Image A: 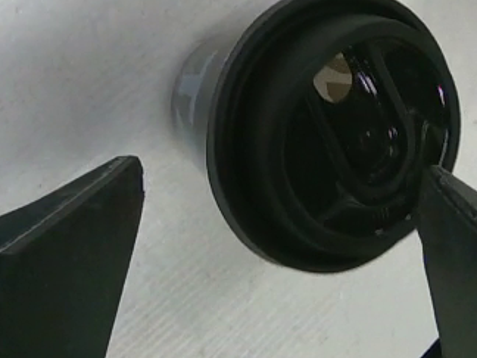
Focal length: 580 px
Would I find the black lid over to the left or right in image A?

right

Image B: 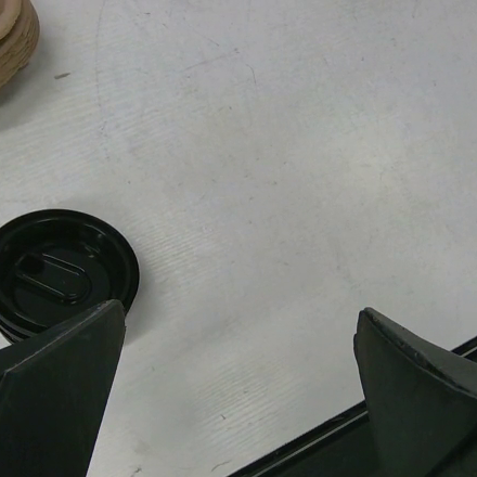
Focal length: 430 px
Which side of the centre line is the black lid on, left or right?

left

